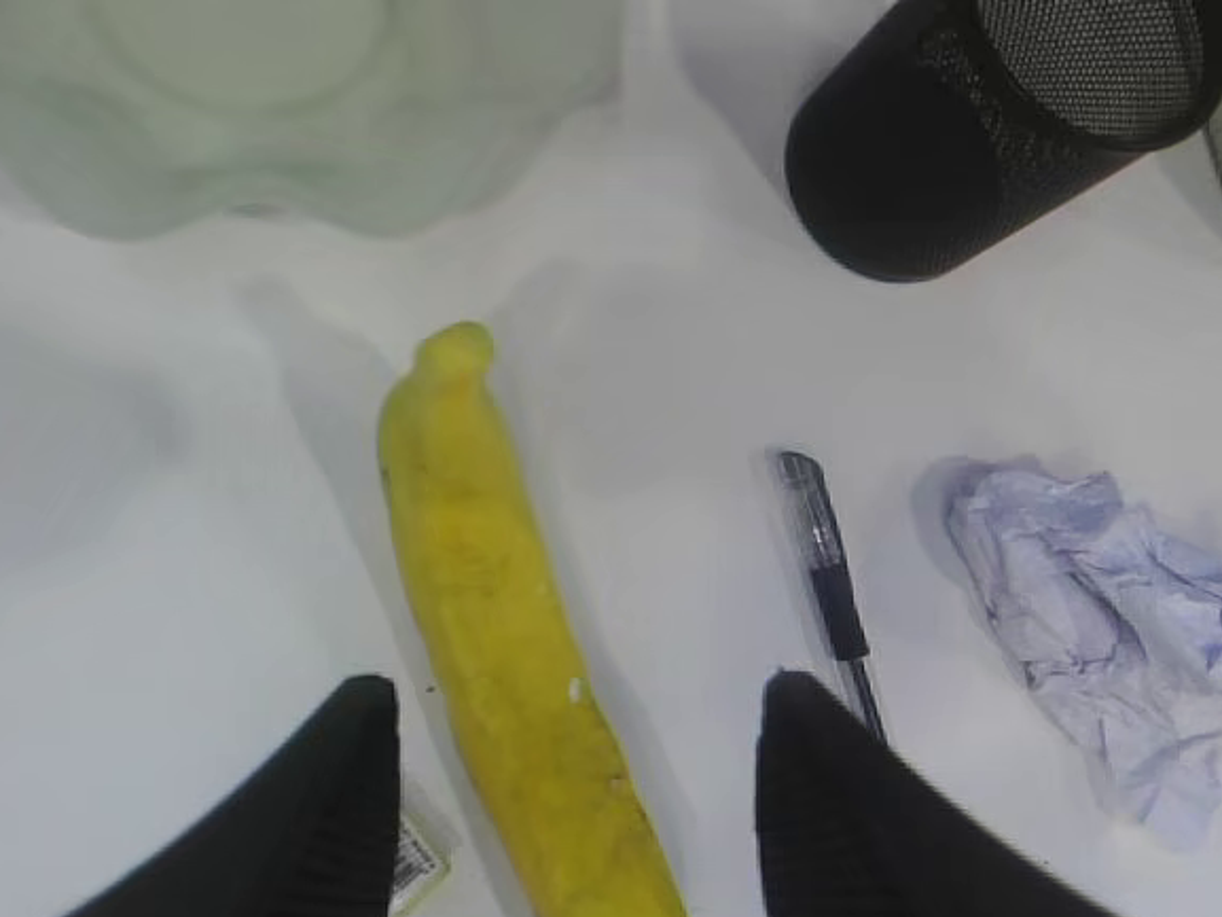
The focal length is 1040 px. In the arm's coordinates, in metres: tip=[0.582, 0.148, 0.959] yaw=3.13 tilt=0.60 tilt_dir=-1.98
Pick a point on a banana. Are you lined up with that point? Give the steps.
Banana: at (541, 750)
Going straight down, the gripper lands at: (402, 698)
Error right in the image ≈ 0.032 m
Error up in the image ≈ -0.013 m
Image right, in the arm's axes = (cos(yaw), sin(yaw)) = (cos(3.13), sin(3.13)) = (-1.000, 0.012)
Image up, in the arm's axes = (-sin(yaw), cos(yaw)) = (-0.012, -1.000)
Move = error right · image right + error up · image up = 0.032 · (-1.000, 0.012) + (-0.013) · (-0.012, -1.000) = (-0.032, 0.013) m
Goal = tip + move = (0.582, 0.148) + (-0.032, 0.013) = (0.550, 0.161) m
Length of the move = √((-0.032)² + 0.013²) = 0.035 m
Lined up (within 0.02 m)? 0.035 ≥ 0.02, so no
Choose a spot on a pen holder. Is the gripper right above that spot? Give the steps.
Pen holder: at (973, 115)
Going straight down, the gripper lands at: (402, 698)
Error right in the image ≈ 0.131 m
Error up in the image ≈ 0.150 m
Image right, in the arm's axes = (cos(yaw), sin(yaw)) = (cos(3.13), sin(3.13)) = (-1.000, 0.012)
Image up, in the arm's axes = (-sin(yaw), cos(yaw)) = (-0.012, -1.000)
Move = error right · image right + error up · image up = 0.131 · (-1.000, 0.012) + 0.150 · (-0.012, -1.000) = (-0.133, -0.148) m
Goal = tip + move = (0.582, 0.148) + (-0.133, -0.148) = (0.449, 0.000) m
Length of the move = √((-0.133)² + (-0.148)²) = 0.199 m
Lined up (within 0.02 m)? 0.199 ≥ 0.02, so no
